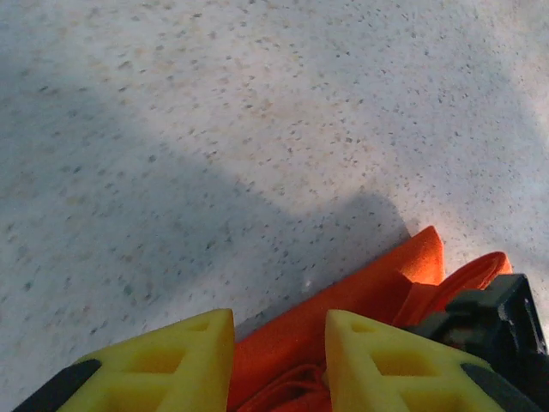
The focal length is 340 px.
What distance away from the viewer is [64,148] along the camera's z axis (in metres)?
0.143

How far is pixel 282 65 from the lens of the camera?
7.53 inches

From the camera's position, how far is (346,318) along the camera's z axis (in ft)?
0.273

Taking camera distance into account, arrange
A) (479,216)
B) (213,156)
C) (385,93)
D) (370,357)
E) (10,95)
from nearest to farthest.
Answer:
(370,357) < (10,95) < (213,156) < (385,93) < (479,216)

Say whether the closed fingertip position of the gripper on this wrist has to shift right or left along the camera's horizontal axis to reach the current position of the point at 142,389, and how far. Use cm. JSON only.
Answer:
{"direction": "left", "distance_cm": 2.4}

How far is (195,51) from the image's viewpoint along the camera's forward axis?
168 millimetres

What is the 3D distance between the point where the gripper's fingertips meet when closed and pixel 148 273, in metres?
0.091

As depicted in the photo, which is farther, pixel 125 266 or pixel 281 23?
pixel 281 23

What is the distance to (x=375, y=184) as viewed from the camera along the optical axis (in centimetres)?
22.6

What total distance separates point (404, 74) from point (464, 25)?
87 millimetres

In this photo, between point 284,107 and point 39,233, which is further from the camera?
point 284,107

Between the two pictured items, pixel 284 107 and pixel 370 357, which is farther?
pixel 284 107

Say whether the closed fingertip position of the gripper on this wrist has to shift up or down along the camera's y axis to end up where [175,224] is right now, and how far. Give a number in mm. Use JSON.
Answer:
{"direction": "up", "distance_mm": 25}

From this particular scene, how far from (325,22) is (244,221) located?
0.433 ft

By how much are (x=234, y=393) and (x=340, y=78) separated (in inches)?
7.58

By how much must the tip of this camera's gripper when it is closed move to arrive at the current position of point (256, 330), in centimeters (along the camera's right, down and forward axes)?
(-1.1, 3.5, 9.2)

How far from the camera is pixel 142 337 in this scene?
0.072 m

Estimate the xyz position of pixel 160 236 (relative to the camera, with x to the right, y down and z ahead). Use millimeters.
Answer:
(-55, 15, 162)

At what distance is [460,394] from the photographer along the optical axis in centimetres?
5.5

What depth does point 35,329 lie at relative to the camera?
5.48 inches

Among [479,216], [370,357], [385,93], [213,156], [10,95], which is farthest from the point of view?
[479,216]

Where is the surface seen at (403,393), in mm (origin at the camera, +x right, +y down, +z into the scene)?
(22, 32, 57)

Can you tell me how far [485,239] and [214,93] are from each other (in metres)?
0.260

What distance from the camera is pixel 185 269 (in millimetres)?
168

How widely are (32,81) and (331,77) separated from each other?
0.156 m

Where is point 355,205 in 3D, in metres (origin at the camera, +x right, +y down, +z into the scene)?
(0.053, 0.000, 0.219)

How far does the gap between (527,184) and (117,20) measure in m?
0.364
